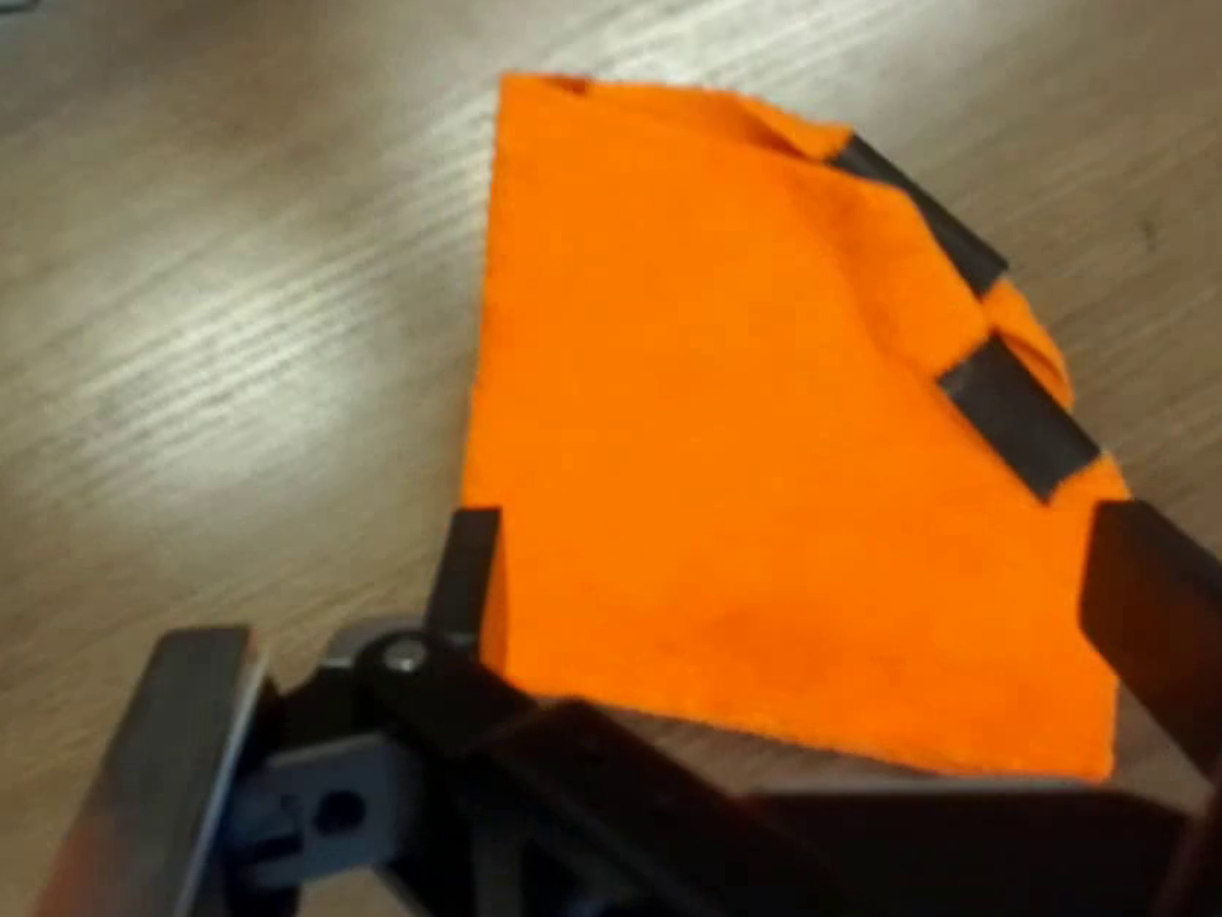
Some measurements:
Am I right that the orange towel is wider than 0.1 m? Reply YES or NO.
YES

